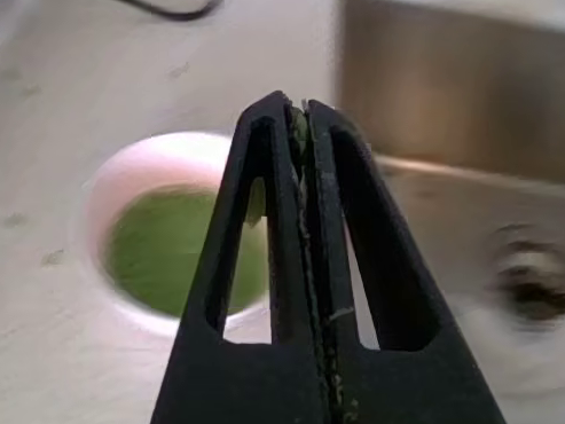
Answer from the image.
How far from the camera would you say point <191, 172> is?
About 0.456 m
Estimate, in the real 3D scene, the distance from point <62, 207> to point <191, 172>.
About 0.089 m
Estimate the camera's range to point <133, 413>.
About 0.401 m
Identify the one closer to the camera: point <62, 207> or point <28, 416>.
Point <28, 416>
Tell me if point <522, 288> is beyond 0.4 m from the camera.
Yes
